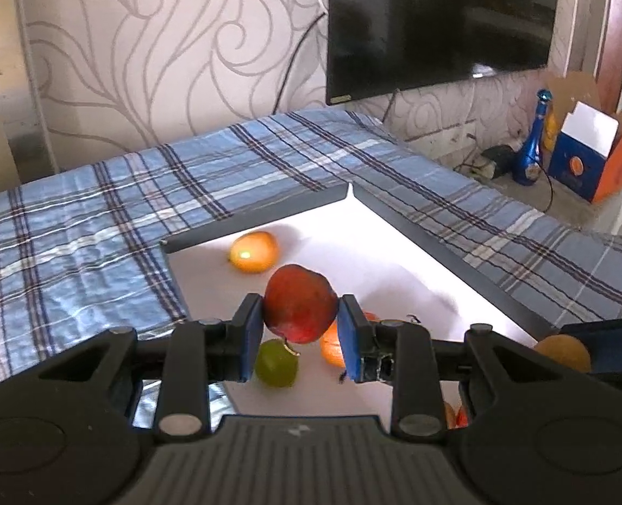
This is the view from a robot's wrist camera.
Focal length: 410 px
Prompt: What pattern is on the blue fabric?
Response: A plaid pattern.

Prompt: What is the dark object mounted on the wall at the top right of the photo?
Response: It is a flat-screen television.

Prompt: Check whether the point at (620, 43) lies at a greater depth than the point at (535, 49). Return JSON.
Response: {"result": true}

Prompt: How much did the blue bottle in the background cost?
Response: The photo can't tell us that.

Prompt: what depth is the point at (115, 376) at
(in centimeters) Return JSON.
Response: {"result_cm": 8}

Prompt: How much farther than the point @ (300, 311) is the point at (176, 119) from the camera, in centimeters? Return JSON.
Response: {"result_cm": 46}

